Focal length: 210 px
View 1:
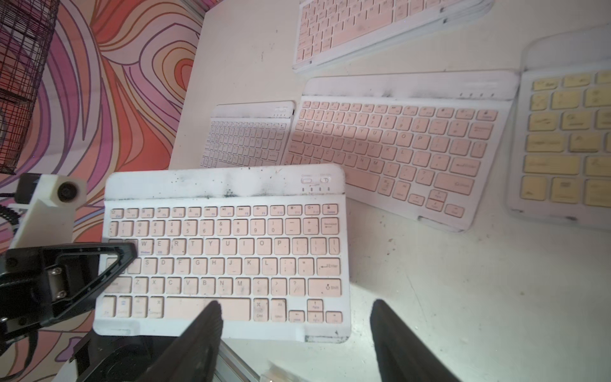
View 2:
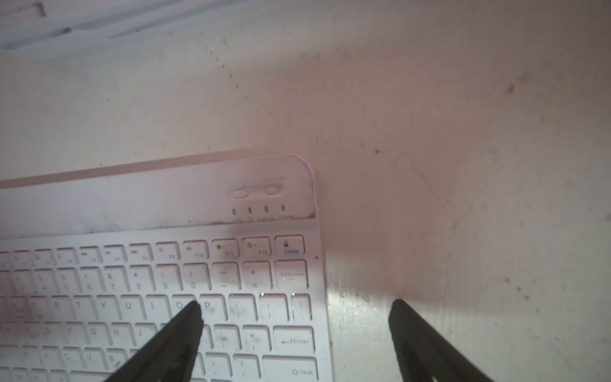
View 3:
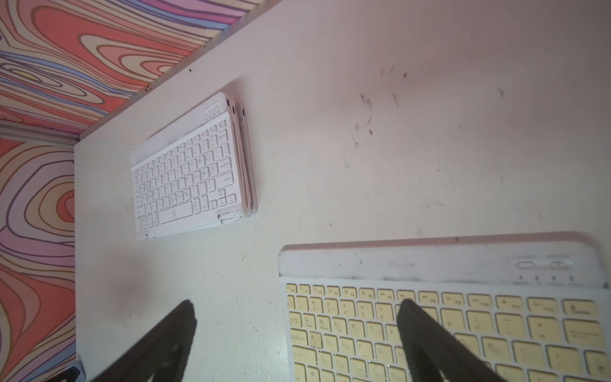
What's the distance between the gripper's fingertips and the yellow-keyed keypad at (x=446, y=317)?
roughly 15 centimetres
